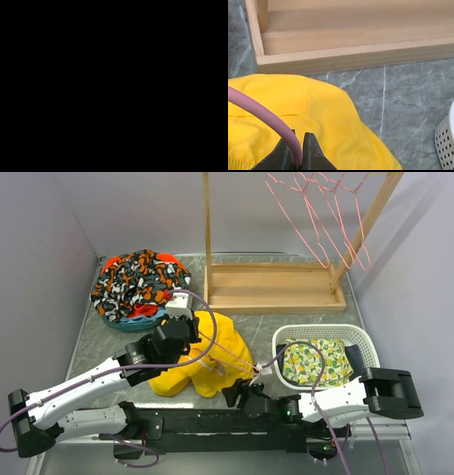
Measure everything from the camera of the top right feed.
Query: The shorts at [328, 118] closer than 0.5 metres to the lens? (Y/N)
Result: Y
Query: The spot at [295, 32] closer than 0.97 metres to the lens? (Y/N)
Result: Y
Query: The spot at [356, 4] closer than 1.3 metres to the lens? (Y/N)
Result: Y
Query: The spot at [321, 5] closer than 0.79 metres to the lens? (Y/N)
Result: Y
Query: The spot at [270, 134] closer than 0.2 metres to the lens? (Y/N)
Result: N
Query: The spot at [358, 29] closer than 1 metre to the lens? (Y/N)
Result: Y
